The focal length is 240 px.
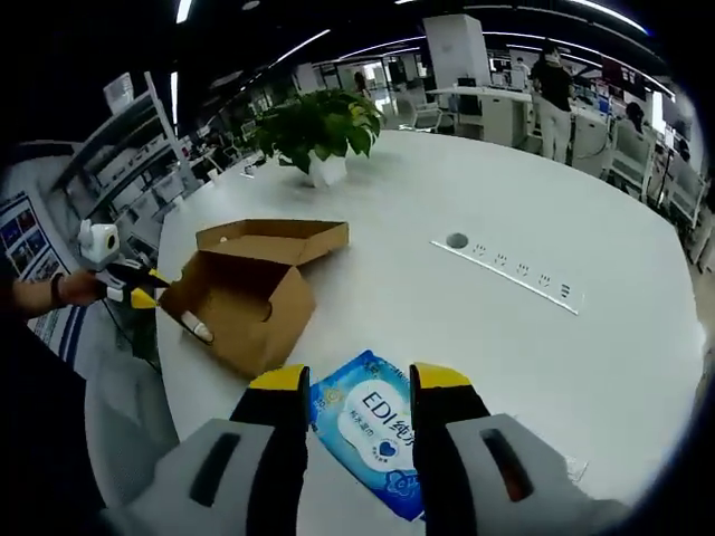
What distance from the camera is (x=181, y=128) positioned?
3774mm

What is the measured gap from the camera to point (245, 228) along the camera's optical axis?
1.776 ft

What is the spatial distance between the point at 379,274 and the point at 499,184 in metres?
0.40

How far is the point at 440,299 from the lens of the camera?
0.32 m

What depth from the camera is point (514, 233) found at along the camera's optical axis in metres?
0.37

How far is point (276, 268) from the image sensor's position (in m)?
0.34

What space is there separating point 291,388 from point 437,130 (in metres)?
2.95

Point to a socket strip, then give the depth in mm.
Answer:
[514,274], 312 mm

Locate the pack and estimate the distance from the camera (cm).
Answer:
(374,424), 18.6 cm

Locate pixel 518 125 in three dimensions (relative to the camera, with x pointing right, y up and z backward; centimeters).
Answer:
(196.7, 169.1, -202.0)

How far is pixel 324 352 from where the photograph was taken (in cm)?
30.4

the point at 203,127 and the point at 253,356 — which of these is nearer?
the point at 253,356

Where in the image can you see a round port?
(456, 240)

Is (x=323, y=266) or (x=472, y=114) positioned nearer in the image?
(x=323, y=266)

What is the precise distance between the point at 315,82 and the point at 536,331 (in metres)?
6.35

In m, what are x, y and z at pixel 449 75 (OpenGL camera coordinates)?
(1.892, 3.905, -3.456)

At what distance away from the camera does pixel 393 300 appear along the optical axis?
0.34 m

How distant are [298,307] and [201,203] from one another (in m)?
1.07

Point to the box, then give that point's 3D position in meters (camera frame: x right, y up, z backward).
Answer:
(251,302), at (-0.196, -0.072, -0.400)

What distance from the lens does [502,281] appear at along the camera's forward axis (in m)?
0.31

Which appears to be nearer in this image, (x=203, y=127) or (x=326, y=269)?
(x=326, y=269)
